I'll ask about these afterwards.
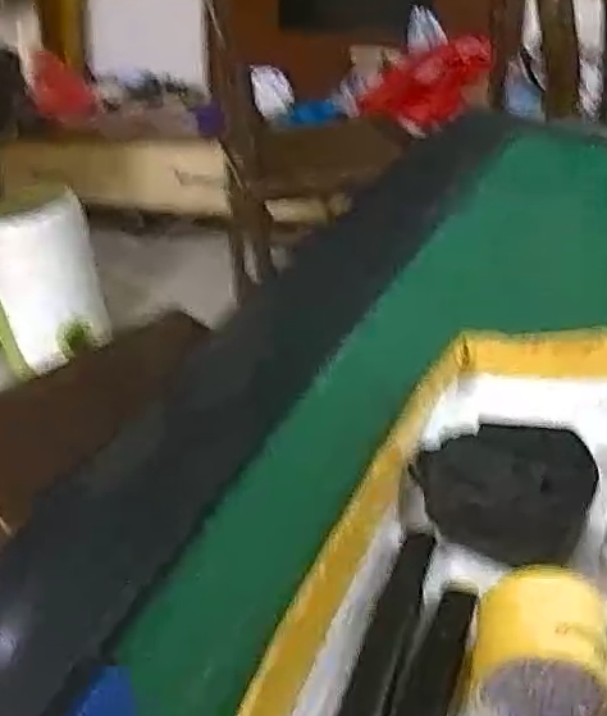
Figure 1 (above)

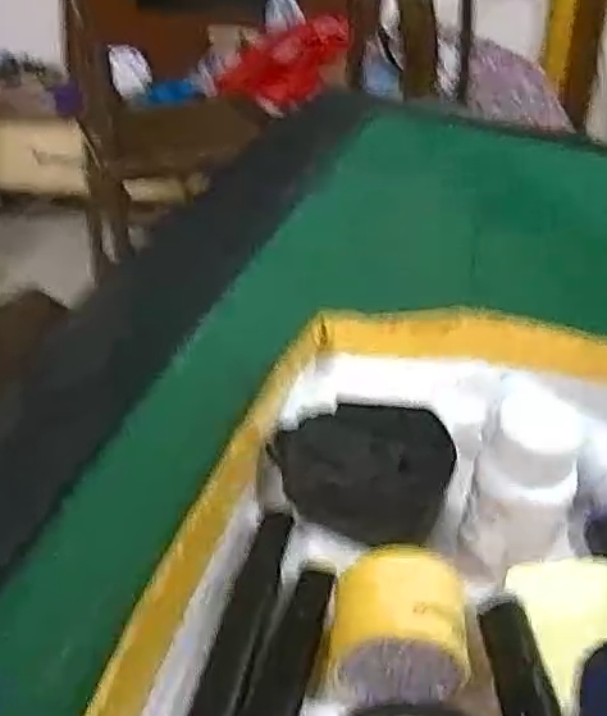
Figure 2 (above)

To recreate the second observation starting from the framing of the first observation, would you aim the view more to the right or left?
Right
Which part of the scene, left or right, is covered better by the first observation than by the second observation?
Left
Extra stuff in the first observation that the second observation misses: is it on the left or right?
Left
